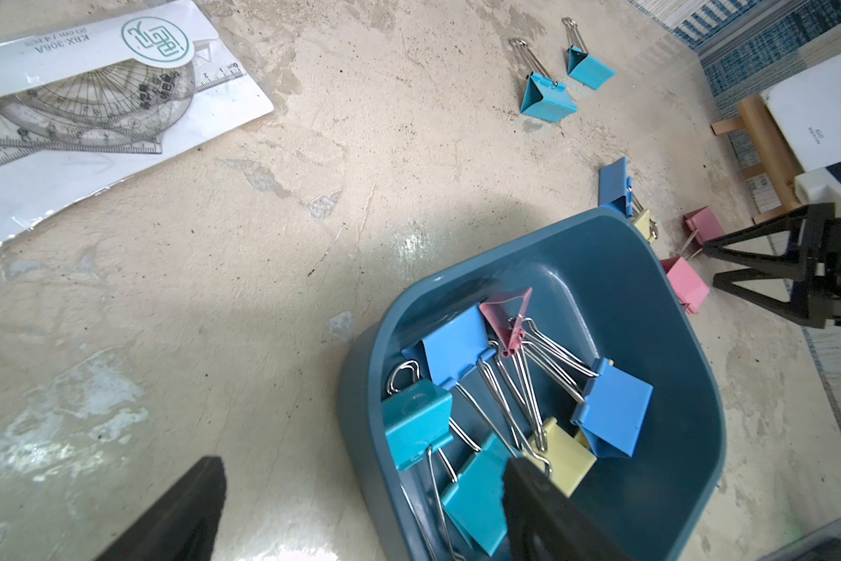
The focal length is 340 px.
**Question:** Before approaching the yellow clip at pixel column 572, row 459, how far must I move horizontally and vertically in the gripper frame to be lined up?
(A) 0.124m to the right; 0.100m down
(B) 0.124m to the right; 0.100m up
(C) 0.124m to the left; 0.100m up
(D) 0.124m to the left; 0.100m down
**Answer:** A

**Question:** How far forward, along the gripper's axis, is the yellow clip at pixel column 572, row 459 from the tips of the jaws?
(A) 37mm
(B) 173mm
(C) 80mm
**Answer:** C

